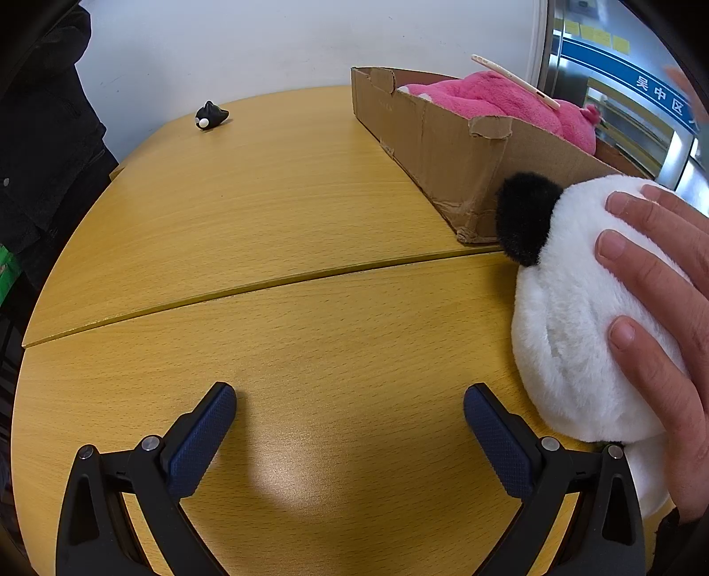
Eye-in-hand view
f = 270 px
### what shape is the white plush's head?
It's rounded, roughly like a ball.

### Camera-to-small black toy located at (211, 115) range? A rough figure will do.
36 centimeters

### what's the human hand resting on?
It's resting on a white plush toy with black ears.

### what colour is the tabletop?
yellowish wood brown

